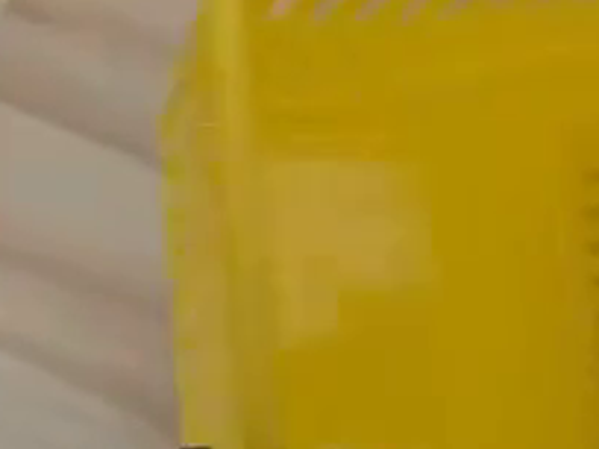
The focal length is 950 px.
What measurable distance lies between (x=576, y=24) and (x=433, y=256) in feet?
0.17

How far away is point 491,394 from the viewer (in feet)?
0.64

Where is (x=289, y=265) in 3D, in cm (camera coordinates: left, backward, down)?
(0.2, -18.5, 0.8)

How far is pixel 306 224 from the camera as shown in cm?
18.7

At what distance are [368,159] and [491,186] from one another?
0.03 metres

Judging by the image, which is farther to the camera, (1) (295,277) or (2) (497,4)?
(1) (295,277)

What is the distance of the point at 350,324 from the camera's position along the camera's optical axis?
188 millimetres

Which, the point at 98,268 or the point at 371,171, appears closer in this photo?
the point at 371,171

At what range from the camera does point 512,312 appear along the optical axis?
201 millimetres

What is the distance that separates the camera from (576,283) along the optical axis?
0.20 meters

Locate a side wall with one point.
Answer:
(245, 418)

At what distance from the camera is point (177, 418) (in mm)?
213

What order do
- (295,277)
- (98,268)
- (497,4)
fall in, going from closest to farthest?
(497,4), (295,277), (98,268)

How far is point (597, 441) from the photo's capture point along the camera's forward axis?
0.20 meters

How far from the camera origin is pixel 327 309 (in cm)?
18.6

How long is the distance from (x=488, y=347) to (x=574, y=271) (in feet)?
0.08

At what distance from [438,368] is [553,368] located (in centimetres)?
2.6

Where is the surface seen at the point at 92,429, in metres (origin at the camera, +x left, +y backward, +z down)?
(0.048, -0.213, 0.047)
